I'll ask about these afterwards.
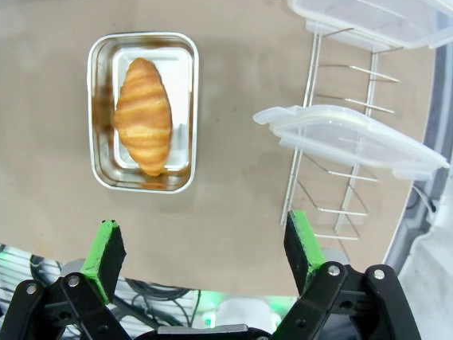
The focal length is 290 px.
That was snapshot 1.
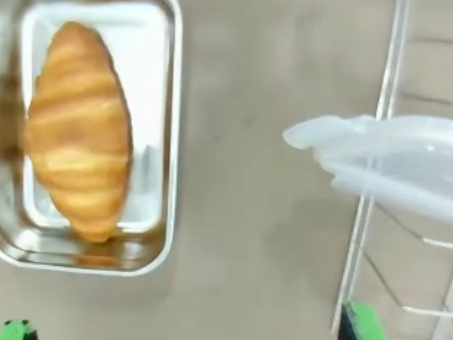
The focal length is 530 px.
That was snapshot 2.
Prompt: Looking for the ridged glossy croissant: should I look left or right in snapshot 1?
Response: Left.

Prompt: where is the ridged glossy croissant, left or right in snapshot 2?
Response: Left.

